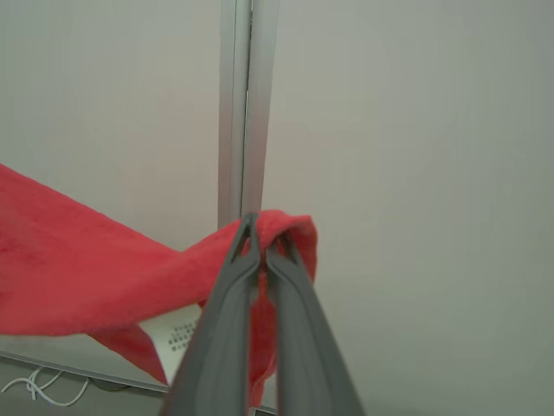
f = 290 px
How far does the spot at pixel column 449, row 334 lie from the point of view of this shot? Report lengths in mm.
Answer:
499
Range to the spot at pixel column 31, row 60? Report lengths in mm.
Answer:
389
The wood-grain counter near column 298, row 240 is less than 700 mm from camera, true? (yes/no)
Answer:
not in this picture
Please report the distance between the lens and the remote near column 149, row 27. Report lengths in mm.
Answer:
not in the image
